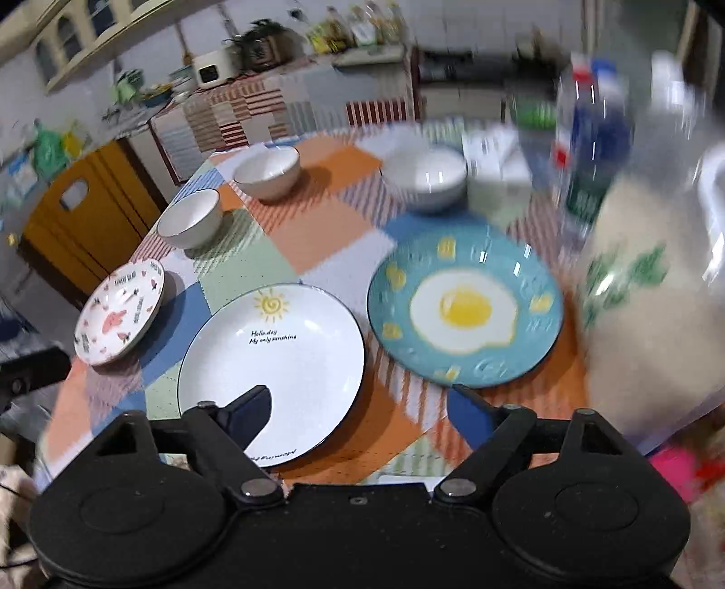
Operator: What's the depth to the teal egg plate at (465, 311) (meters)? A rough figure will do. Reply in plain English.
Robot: The distance from the camera to the teal egg plate at (465, 311) is 0.33m.
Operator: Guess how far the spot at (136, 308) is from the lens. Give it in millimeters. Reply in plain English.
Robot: Seen from the camera, the spot at (136, 308) lies at a depth of 459mm.
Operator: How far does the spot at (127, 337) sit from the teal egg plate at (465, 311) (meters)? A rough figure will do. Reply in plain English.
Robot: Measured in 3D, the distance from the teal egg plate at (465, 311) to the spot at (127, 337) is 0.46m.
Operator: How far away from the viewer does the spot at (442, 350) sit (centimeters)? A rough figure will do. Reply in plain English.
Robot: The spot at (442, 350) has a depth from the camera of 31cm.
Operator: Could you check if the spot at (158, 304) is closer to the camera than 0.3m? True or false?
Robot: False
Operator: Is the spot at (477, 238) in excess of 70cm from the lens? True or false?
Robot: False
